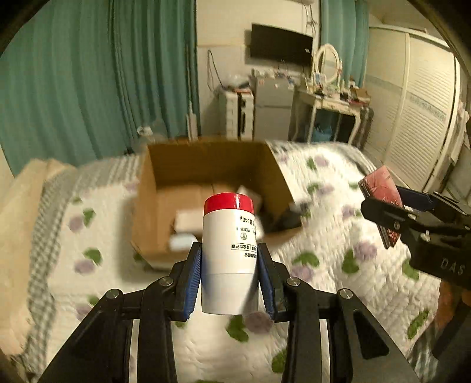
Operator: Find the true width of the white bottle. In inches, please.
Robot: 1.2
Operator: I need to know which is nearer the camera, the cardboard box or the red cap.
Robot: red cap
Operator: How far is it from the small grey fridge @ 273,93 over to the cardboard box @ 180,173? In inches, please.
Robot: 59.5
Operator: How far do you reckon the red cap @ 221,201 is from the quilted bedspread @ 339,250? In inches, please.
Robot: 9.6
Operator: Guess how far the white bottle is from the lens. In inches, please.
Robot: 3.5
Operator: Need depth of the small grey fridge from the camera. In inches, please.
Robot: 54.8
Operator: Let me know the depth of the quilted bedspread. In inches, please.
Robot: 9.7
